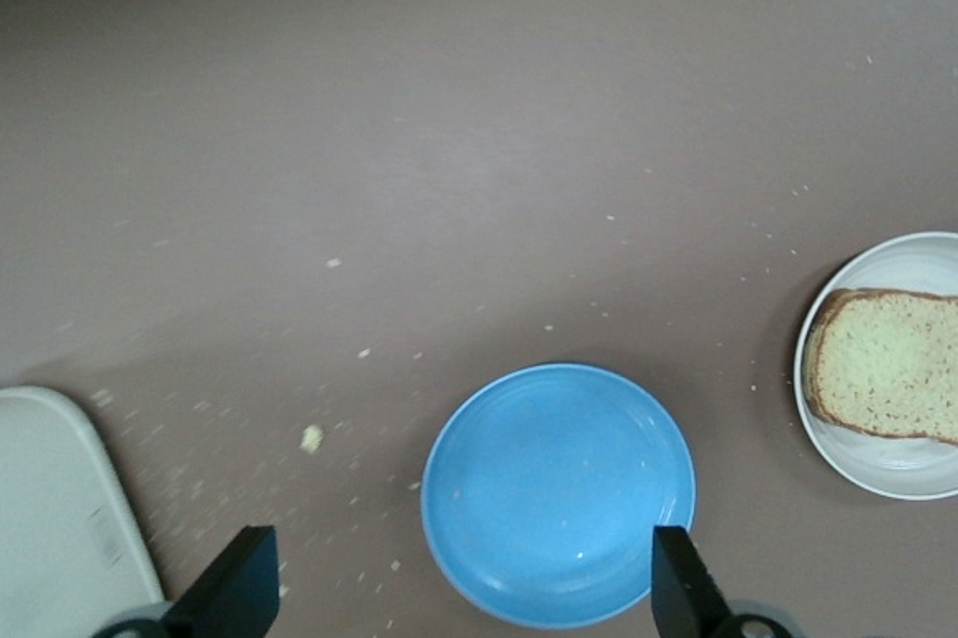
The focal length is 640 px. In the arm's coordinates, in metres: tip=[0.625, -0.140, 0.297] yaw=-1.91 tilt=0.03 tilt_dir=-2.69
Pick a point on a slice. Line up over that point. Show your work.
Slice: pixel (898, 361)
Going straight down, the gripper lands at: (483, 337)
Gap right in the picture ≈ 0.302 m
Gap up in the picture ≈ -0.022 m
Picture right, in the arm's axes = (cos(yaw), sin(yaw)) = (cos(-1.91), sin(-1.91)) = (-0.333, -0.943)
Picture up, in the arm's axes = (-sin(yaw), cos(yaw)) = (0.943, -0.333)
Move = gap right × picture right + gap up × picture up = 0.302 × (-0.333, -0.943) + (-0.022) × (0.943, -0.333) = (-0.121, -0.277) m
New position = tip + move = (0.625, -0.140) + (-0.121, -0.277) = (0.504, -0.417) m
Distance to move = √((-0.121)² + (-0.277)²) = 0.302 m
Lined up before the move (within 0.02 m)? 0.302 ≥ 0.02, so no
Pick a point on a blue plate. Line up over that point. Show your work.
Blue plate: pixel (555, 471)
Going straight down, the gripper lands at: (483, 337)
Gap right in the picture ≈ 0.052 m
Gap up in the picture ≈ -0.102 m
Picture right, in the arm's axes = (cos(yaw), sin(yaw)) = (cos(-1.91), sin(-1.91)) = (-0.333, -0.943)
Picture up, in the arm's axes = (-sin(yaw), cos(yaw)) = (0.943, -0.333)
Move = gap right × picture right + gap up × picture up = 0.052 × (-0.333, -0.943) + (-0.102) × (0.943, -0.333) = (-0.114, -0.015) m
New position = tip + move = (0.625, -0.140) + (-0.114, -0.015) = (0.511, -0.155) m
Distance to move = √((-0.114)² + (-0.015)²) = 0.115 m
Lined up before the move (within 0.02 m)? 0.115 ≥ 0.02, so no
